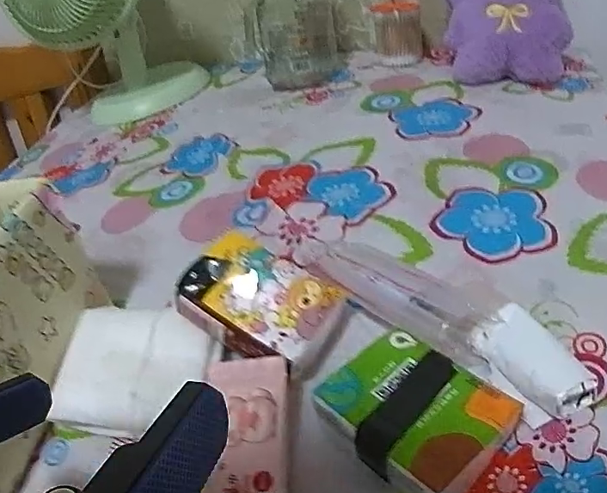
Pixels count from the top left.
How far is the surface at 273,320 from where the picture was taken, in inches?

9.8 in from the camera.

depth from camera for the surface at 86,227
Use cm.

Depth: 42.8 cm.

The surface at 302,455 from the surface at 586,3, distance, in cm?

Estimated: 62.7 cm.

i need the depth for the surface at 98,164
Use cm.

The camera is 53.7 cm from the surface at 98,164.

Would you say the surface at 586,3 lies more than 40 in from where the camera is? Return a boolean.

false

